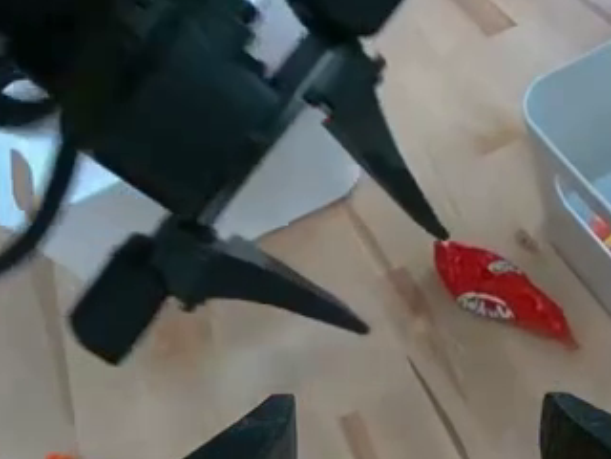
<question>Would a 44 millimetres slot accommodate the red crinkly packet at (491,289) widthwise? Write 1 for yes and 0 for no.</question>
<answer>1</answer>
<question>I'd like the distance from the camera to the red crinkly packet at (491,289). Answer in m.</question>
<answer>0.292</answer>
